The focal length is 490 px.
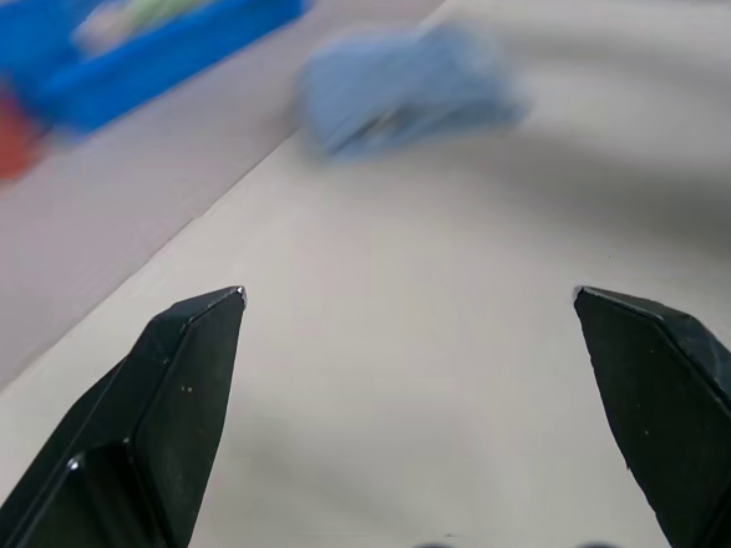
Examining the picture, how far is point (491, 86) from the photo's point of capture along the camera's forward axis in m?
0.379

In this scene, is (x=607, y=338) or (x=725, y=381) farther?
(x=607, y=338)

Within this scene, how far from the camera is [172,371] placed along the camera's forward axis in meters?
0.067

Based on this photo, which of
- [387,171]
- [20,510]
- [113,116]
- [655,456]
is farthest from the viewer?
[113,116]

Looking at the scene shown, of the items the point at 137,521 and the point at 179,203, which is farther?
the point at 179,203

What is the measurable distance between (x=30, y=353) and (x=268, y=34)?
0.423 meters

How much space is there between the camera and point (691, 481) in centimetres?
6.7

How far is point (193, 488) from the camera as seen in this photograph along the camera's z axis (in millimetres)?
72

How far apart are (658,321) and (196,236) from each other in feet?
0.956

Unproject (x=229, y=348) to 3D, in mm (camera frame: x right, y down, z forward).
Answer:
(-26, 14, 93)

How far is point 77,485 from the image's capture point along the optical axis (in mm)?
56

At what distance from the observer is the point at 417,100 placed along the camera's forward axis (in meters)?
0.372

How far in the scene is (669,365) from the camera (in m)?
0.071

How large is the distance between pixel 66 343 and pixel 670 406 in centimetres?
28.5

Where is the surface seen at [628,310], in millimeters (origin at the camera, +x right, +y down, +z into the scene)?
(45, 6, 83)

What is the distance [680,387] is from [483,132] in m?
0.327

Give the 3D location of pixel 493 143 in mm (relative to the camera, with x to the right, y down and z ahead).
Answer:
(93, -95, 358)

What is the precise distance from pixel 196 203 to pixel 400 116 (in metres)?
0.163

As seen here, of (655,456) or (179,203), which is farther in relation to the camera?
(179,203)

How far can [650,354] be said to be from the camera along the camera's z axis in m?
0.076

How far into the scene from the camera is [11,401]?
24.2cm

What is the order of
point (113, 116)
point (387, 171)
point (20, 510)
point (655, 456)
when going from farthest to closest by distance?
1. point (113, 116)
2. point (387, 171)
3. point (655, 456)
4. point (20, 510)
